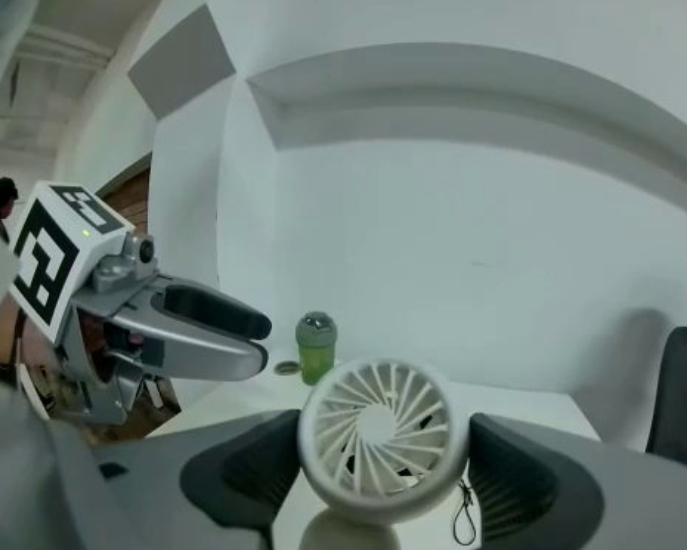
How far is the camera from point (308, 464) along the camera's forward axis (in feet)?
0.206

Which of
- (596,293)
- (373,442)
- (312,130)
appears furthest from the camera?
(312,130)

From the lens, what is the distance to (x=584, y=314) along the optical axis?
355 millimetres

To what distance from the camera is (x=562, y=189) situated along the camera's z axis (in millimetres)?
361

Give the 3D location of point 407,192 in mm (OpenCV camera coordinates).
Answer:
(146, -200, 512)

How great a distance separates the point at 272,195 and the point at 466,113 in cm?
55.6

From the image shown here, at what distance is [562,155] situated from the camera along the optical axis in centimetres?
35.0

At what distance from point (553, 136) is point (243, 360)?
0.711 metres

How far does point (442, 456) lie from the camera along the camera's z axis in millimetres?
52

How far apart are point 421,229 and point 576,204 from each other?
39.5cm

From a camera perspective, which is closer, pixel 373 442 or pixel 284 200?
pixel 373 442

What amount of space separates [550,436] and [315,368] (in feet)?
1.479

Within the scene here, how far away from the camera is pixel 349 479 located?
0.056 metres

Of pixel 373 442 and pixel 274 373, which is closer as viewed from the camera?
pixel 373 442

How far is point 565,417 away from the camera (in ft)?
0.853

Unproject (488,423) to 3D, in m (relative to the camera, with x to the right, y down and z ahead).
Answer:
(0.048, 0.051, 0.055)

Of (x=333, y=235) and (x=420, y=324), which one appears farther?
(x=333, y=235)

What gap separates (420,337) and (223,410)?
1.556ft

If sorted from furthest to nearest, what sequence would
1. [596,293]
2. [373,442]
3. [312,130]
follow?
[312,130] > [596,293] > [373,442]

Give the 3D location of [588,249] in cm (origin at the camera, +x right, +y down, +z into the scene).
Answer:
(57.8, -8.7, 34.3)

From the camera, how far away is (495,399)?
1.188 ft

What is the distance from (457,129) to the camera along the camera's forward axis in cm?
44.6

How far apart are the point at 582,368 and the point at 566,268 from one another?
0.983ft
